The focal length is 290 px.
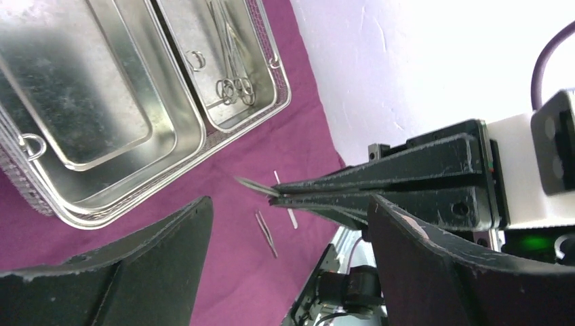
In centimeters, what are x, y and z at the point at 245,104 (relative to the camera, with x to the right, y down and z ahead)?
(-7.3, -9.4, 46.3)

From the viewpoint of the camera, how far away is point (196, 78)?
38.7 cm

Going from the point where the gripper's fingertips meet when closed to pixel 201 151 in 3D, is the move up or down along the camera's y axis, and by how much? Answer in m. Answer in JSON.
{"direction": "up", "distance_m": 0.032}

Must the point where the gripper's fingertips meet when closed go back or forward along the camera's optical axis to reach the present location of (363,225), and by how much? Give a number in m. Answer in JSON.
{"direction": "forward", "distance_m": 0.074}

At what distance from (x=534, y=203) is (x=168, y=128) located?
0.339 m

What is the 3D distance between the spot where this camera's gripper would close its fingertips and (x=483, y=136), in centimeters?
11.1

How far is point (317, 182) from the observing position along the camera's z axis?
0.187 meters

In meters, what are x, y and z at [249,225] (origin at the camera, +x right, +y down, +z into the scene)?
(-0.067, 0.096, 0.454)

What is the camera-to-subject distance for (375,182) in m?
0.177

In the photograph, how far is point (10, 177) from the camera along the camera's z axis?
21.6 cm

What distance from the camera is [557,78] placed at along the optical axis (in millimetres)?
508

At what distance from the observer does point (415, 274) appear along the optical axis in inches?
3.48

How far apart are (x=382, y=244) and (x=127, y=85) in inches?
12.05

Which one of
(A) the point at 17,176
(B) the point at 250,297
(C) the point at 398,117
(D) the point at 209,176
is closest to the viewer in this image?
(A) the point at 17,176

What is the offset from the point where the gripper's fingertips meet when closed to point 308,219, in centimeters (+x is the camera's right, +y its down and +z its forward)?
(3.6, 9.6, 45.3)

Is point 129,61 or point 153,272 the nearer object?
point 153,272

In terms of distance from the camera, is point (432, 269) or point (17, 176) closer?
point (432, 269)

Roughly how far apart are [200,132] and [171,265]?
0.254m

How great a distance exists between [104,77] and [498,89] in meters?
0.654

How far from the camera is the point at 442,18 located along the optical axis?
1.803 ft

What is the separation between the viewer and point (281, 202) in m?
0.189

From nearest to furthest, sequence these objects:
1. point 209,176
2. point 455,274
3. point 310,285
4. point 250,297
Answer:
point 455,274
point 209,176
point 250,297
point 310,285

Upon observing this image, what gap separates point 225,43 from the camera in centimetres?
43.2

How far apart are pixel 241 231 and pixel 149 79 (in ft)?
0.789

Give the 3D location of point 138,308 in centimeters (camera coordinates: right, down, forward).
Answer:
(-4.0, 3.7, 7.5)

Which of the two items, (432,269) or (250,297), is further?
(250,297)

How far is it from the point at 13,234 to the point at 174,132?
0.171 meters
